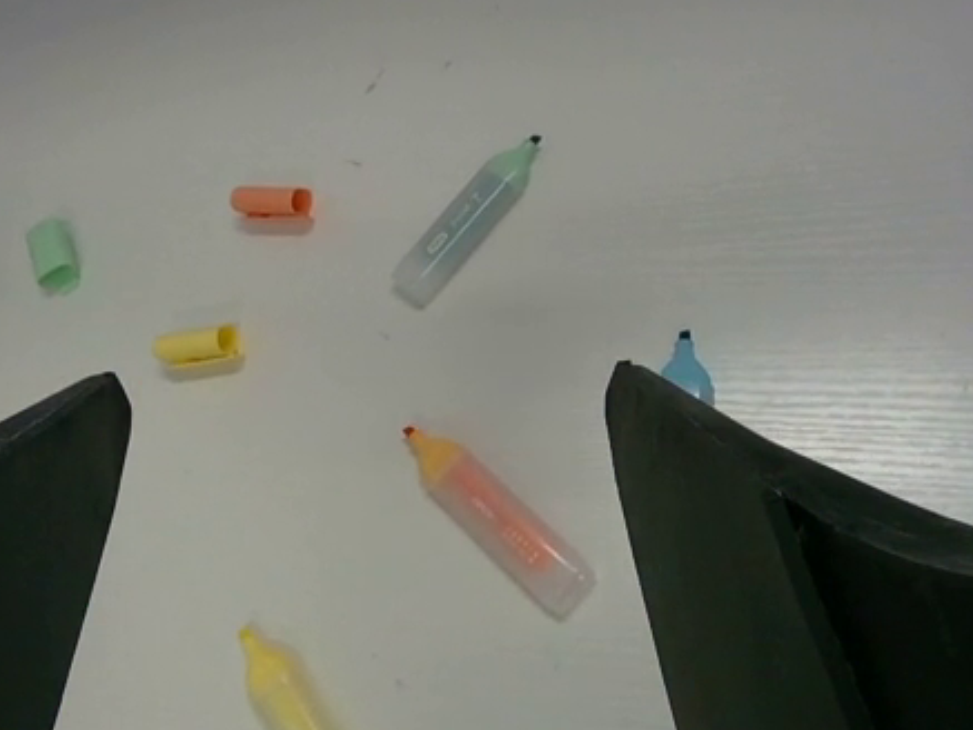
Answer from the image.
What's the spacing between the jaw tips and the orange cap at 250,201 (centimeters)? 33.5 centimeters.
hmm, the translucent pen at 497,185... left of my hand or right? Right.
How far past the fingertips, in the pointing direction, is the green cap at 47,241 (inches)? 10.4 inches.
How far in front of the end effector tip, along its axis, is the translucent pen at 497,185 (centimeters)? 23.3 centimeters.
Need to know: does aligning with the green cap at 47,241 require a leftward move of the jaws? Yes.
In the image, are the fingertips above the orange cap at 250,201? No.
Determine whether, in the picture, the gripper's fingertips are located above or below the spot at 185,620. Above.
